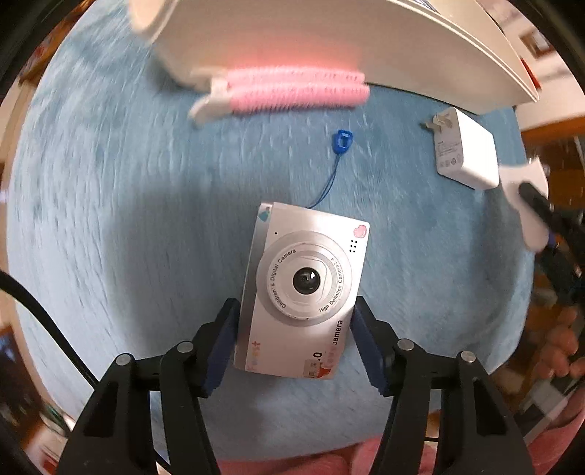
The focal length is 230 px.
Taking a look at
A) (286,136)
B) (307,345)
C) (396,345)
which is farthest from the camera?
(286,136)

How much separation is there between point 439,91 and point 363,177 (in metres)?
0.10

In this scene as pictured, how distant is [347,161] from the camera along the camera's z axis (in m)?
0.13

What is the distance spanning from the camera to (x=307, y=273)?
9.9 cm

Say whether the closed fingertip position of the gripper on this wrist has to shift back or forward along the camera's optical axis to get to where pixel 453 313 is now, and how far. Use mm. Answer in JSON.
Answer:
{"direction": "forward", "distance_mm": 23}

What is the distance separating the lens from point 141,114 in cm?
10.6

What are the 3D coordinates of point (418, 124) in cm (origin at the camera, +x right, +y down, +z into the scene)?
(10.0, -9.5, 13.8)

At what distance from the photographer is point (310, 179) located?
127 mm

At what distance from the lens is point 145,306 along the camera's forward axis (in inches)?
4.47

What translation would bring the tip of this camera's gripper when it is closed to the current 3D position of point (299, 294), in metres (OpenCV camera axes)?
(0.003, -0.013, -0.032)

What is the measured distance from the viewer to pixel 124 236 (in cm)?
10.9

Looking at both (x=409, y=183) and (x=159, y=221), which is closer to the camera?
(x=159, y=221)

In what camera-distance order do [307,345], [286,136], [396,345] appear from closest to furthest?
1. [396,345]
2. [307,345]
3. [286,136]

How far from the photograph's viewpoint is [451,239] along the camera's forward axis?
0.15 meters

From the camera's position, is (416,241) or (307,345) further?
(416,241)

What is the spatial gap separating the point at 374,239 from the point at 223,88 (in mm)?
126

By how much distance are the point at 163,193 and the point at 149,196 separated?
0.033 ft

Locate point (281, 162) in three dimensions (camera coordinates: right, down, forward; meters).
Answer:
(-0.007, -0.047, 0.124)

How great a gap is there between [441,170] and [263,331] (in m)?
0.16

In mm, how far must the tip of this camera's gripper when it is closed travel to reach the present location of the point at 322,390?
74

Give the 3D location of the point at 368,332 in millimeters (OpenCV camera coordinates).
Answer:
(32, 37, 85)

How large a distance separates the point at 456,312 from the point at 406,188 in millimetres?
121

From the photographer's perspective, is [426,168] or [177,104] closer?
[177,104]

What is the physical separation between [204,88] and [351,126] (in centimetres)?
9.7

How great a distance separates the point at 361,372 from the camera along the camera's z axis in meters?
0.14

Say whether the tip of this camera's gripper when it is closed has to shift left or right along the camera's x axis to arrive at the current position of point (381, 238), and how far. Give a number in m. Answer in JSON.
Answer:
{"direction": "right", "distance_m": 0.057}

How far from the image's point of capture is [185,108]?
0.11m
